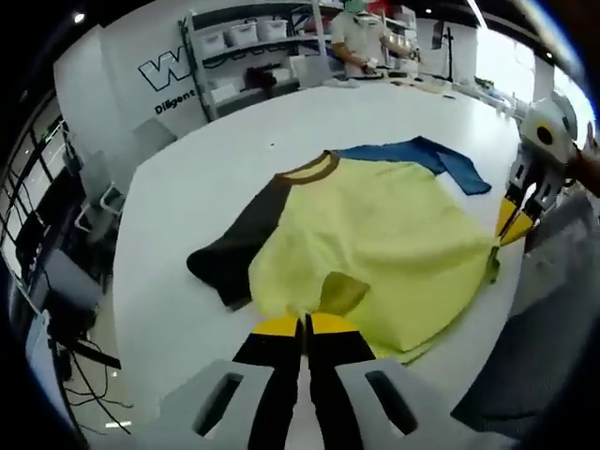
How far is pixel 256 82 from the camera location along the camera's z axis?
70.14 inches

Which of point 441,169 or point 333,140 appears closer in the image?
point 441,169

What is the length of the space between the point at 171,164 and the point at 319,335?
71.6 cm

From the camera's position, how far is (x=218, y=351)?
0.175 m

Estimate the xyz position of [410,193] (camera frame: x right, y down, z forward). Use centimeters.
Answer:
(17.2, -5.1, 29.0)

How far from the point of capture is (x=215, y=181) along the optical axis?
403 mm

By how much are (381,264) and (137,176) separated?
895 millimetres

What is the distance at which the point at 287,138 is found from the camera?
0.492 meters

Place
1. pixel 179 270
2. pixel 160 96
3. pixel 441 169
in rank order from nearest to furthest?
pixel 179 270 → pixel 441 169 → pixel 160 96

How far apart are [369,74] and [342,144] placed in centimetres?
126.9

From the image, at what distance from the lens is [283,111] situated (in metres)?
0.697

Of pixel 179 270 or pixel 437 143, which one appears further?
pixel 437 143

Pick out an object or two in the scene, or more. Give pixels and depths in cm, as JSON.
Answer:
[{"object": "yellow shirt", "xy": [384, 234], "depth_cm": 23.7}, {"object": "white table", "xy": [206, 197], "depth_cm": 36.7}, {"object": "brown collar", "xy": [314, 169], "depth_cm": 36.3}, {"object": "blue sleeve", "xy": [442, 160], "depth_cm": 33.8}, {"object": "dark sleeve", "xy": [234, 248], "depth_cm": 24.3}]

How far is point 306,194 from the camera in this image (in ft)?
1.046

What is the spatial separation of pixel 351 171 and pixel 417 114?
1.635ft

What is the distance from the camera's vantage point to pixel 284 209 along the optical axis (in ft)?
0.990

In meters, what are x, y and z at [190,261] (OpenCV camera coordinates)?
(-0.148, 0.047, 0.225)

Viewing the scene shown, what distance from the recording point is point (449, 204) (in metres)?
0.260
